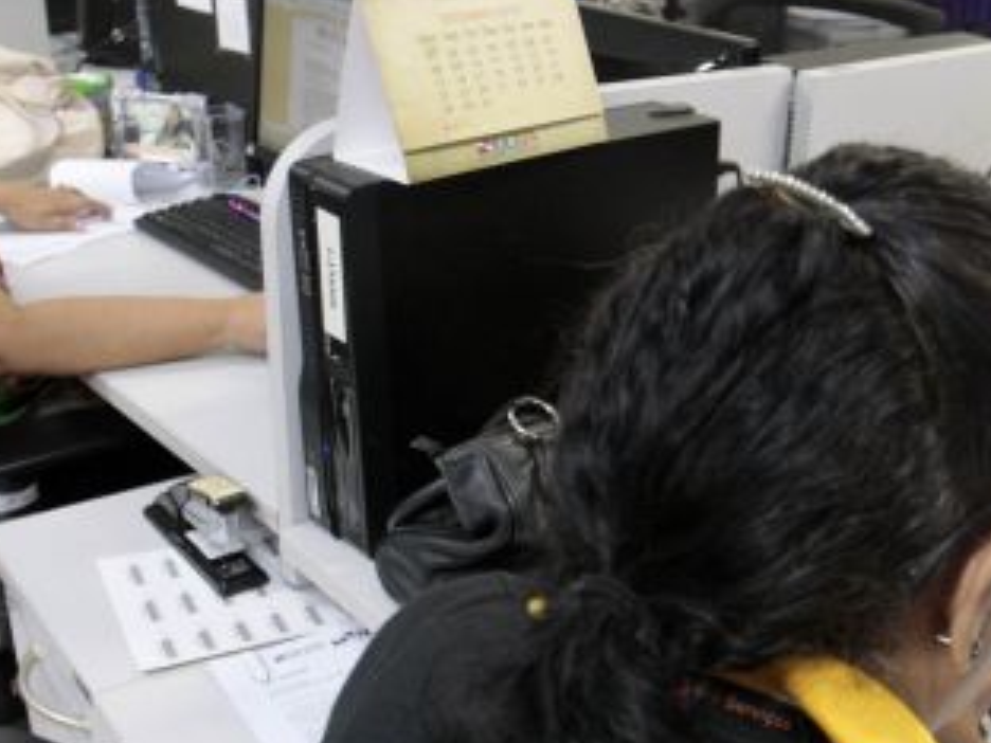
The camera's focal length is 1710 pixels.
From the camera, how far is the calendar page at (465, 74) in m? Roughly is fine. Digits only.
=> 1.13
